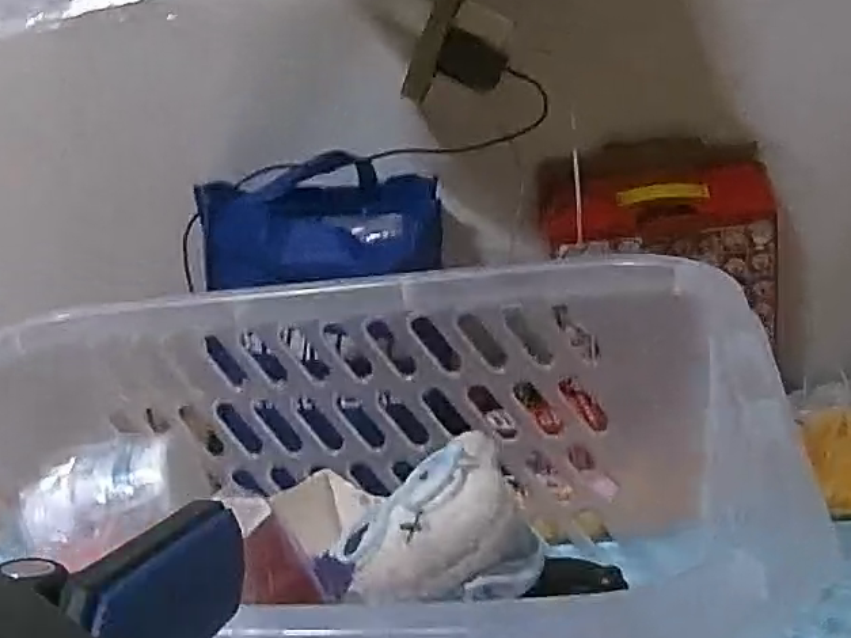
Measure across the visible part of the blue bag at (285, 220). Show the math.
Real size ≈ 25.2 cm
Edges: (197, 230), (440, 205)
Size in the image = √((440 - 197)² + (230 - 205)²) = 244 px
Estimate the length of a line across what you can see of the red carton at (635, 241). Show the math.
Real size ≈ 26.9 cm
Edges: (545, 239), (781, 245)
Size in the image = √((781 - 545)² + (245 - 239)²) = 236 px
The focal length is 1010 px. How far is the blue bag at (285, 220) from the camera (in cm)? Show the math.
Distance from the camera = focal length × real size / size in the image = 1010 × 25.2 / 244 = 104.3 cm
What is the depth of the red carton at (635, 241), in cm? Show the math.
Distance from the camera = focal length × real size / size in the image = 1010 × 26.9 / 236 = 115.1 cm
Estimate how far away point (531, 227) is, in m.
1.13
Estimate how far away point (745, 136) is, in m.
1.14
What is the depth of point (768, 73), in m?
1.12
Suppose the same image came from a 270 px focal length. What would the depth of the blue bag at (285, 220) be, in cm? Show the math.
Distance from the camera = focal length × real size / size in the image = 270 × 25.2 / 244 = 27.9 cm
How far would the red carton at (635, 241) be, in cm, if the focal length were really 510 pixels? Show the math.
Distance from the camera = focal length × real size / size in the image = 510 × 26.9 / 236 = 58.1 cm
